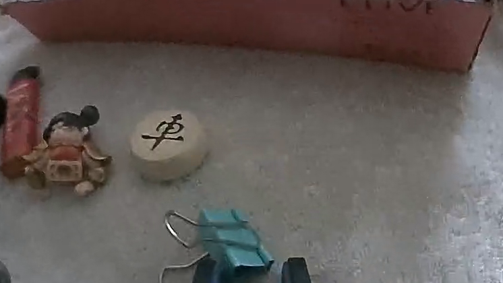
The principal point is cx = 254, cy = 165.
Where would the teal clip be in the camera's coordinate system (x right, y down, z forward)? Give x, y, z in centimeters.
(-0.9, 2.2, 13.0)
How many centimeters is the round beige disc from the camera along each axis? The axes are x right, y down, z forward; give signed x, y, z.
(-3.4, -0.9, 15.8)
